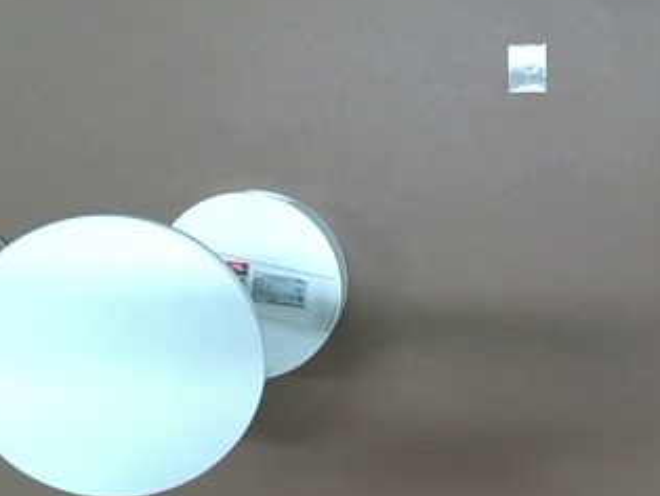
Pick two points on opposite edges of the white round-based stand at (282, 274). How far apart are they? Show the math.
Real size ≈ 10.7 cm
Edges: (231, 194), (324, 341)
Apparent size = √((324 − 231)² + (341 − 194)²) = 174 px
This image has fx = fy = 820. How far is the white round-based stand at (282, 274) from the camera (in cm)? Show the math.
Depth = focal length × real size / apparent size = 820 × 10.7 / 174 = 50.4 cm
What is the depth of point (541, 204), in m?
0.530
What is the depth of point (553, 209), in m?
0.531
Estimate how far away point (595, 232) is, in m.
0.534
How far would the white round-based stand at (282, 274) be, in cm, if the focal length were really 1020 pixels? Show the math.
Depth = focal length × real size / apparent size = 1020 × 10.7 / 174 = 62.7 cm
